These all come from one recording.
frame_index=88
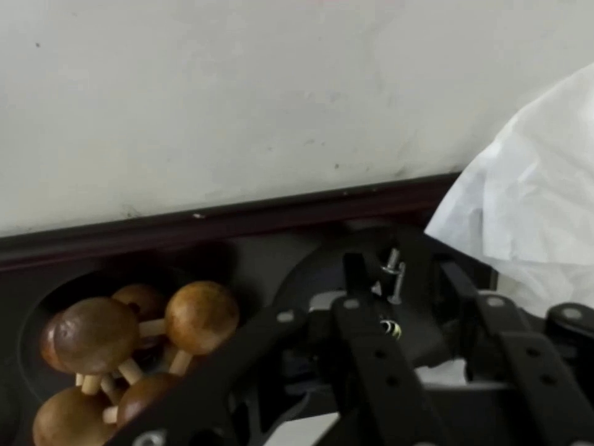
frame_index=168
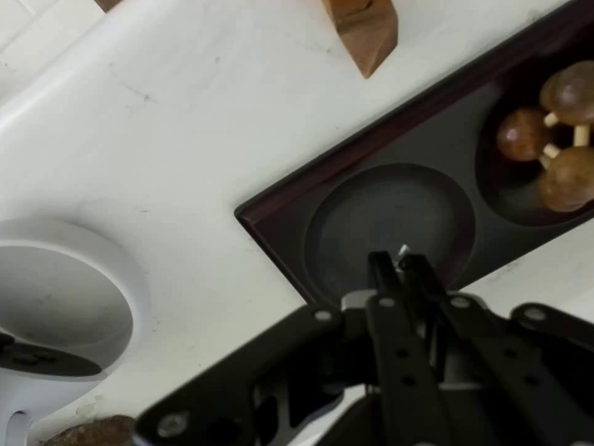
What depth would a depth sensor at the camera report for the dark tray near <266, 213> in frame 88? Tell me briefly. It's roughly 6.5 inches from the lens.
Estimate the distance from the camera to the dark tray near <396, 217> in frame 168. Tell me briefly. It's about 8.7 inches away.
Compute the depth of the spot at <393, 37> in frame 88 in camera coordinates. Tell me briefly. About 5.8 inches from the camera.
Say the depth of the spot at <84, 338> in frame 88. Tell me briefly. Roughly 5.4 inches.
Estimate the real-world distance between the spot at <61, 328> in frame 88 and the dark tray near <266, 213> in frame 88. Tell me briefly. Straight line: 2.9 inches.
